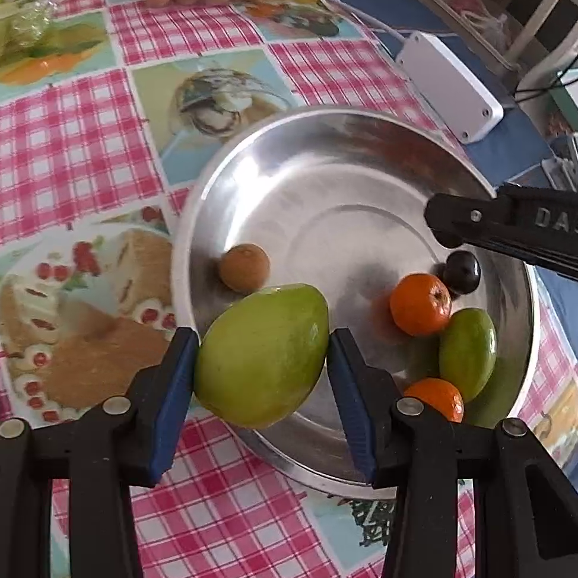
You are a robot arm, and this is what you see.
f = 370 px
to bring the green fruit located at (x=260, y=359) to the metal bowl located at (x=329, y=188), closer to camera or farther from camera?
farther

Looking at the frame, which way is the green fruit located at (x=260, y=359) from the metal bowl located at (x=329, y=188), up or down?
down

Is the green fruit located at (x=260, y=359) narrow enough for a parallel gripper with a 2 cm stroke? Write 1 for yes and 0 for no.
0

